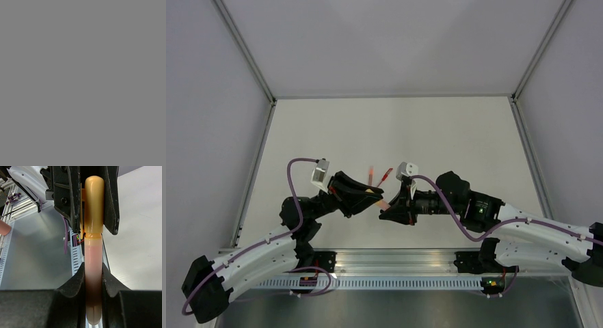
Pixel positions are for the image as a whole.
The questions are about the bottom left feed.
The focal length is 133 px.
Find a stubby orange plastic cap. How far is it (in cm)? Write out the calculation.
Location: (93, 206)
Opposite edges: (93, 233), (94, 176)
Size in the image = √((94 - 93)² + (233 - 176)²) = 57 px
Actual size ≈ 3.7 cm
Distance from the camera = focal length × actual size / size in the image = 133 × 3.7 / 57 = 8.6 cm
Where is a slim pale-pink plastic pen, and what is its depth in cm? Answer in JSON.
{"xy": [93, 264], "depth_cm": 10.0}
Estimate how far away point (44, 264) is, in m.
0.519
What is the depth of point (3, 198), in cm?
102.3
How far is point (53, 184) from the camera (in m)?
0.131
